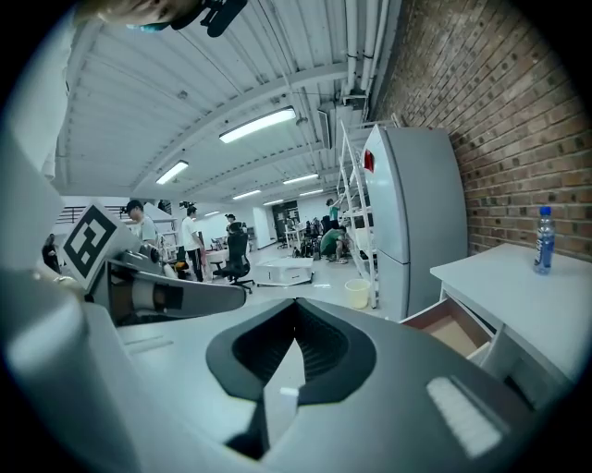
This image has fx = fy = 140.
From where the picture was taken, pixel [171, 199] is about 3.5 meters away.
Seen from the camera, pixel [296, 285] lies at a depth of 2.2 meters.
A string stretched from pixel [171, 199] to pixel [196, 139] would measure 2.7 meters.
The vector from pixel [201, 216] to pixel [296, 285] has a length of 3.8 meters.
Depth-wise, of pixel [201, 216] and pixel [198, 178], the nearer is pixel [198, 178].
